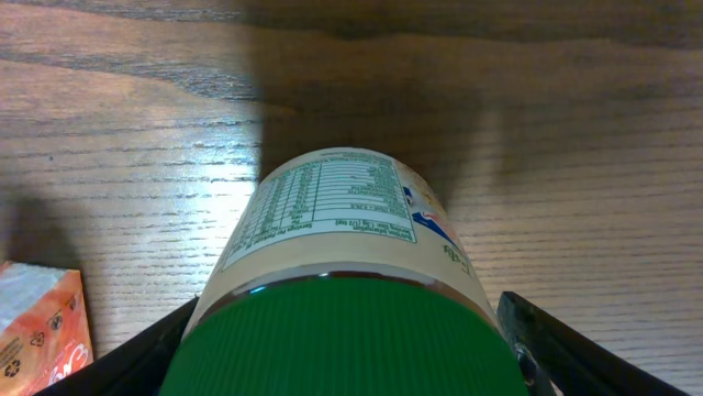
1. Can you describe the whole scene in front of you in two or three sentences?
I'm looking down at a container with a ridged green lid and a cream label carrying a table of small green print, with dark gripper parts on either side of it. Below it is a brown surface with a wood grain, marked by a bright reflection and some shadows. Part of an orange and white printed package shows at the lower left.
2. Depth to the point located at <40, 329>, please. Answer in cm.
It's about 11.3 centimetres away.
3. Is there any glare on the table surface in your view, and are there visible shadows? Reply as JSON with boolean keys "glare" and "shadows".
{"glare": true, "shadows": true}
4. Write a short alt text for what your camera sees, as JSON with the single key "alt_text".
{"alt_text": "A container with a green lid and a printed label, seen from above over a wooden surface, with part of an orange package at the left edge."}
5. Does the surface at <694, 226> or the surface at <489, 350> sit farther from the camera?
The surface at <694, 226> is further.
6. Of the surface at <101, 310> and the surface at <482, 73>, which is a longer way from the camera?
The surface at <101, 310>, by depth.
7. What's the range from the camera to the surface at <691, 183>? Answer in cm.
11.7 centimetres from the camera.
